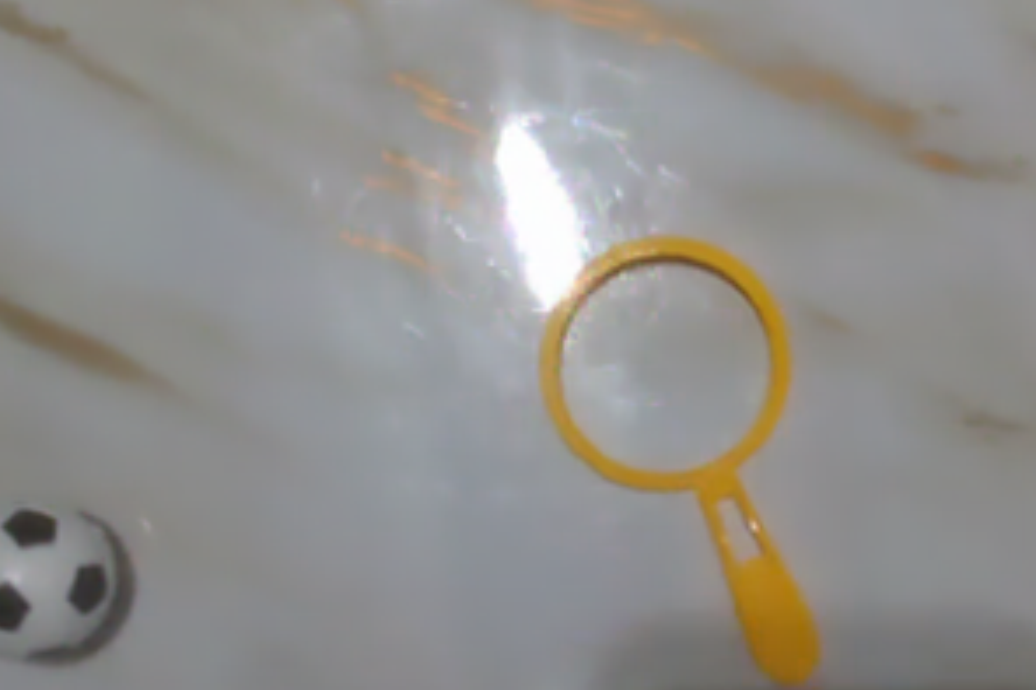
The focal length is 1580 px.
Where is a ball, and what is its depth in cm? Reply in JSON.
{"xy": [33, 565], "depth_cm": 33.7}
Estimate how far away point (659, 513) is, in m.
0.378
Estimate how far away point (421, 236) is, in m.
0.376
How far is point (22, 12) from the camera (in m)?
0.372
